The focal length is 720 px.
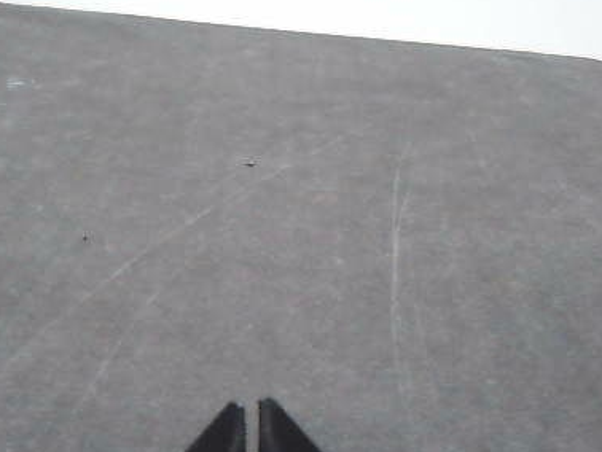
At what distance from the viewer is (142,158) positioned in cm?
44.4

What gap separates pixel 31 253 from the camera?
344mm

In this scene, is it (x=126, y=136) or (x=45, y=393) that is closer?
(x=45, y=393)

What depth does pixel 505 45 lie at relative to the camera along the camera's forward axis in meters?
0.732

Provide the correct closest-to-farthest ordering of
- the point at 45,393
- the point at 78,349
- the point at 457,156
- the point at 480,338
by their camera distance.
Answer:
the point at 45,393 < the point at 78,349 < the point at 480,338 < the point at 457,156

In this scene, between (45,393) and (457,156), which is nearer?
(45,393)

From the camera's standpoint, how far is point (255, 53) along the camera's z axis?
640 mm

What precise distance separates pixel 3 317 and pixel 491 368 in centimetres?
21.3

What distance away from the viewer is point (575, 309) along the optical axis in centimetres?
36.9

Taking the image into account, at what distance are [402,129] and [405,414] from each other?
28.8cm

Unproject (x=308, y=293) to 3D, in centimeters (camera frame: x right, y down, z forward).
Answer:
(0.3, 3.3, 34.8)

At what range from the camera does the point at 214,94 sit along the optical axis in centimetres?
54.7

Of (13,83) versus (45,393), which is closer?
(45,393)

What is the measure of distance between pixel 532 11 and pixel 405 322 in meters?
0.483

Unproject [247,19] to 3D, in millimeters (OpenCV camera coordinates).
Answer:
(-52, -198, 699)

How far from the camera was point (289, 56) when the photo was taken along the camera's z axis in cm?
64.7

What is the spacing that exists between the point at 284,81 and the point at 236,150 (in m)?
0.140

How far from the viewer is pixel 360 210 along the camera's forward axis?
1.394 feet

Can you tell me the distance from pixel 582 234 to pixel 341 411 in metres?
0.222

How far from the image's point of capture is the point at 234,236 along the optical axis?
382mm

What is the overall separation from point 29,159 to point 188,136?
0.106 meters

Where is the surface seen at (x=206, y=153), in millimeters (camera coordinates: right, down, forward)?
(-61, -47, 462)

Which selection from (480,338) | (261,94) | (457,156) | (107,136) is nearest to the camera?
(480,338)
